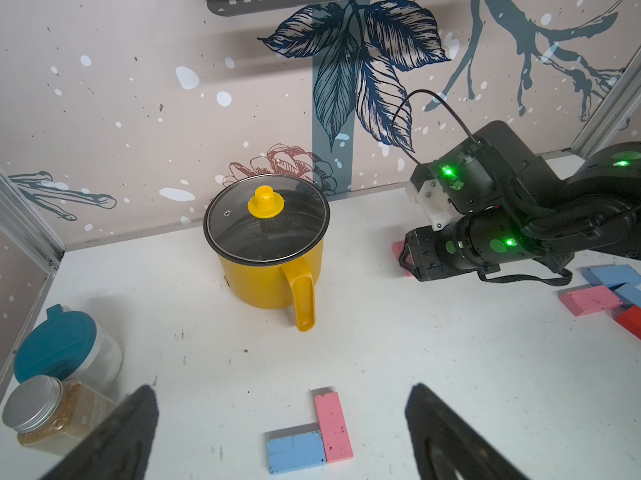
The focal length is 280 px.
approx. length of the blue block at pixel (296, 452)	2.3 inches
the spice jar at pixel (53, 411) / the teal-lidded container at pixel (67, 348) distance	3.1 inches
